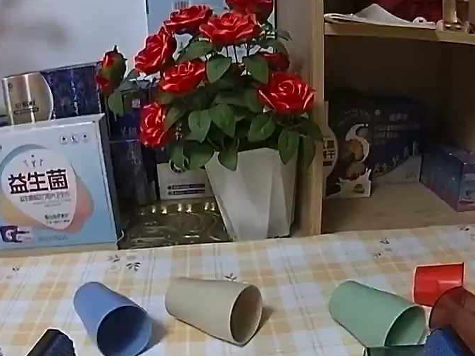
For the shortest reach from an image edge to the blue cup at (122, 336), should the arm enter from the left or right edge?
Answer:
left
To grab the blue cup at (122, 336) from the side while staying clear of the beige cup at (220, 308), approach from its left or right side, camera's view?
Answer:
left
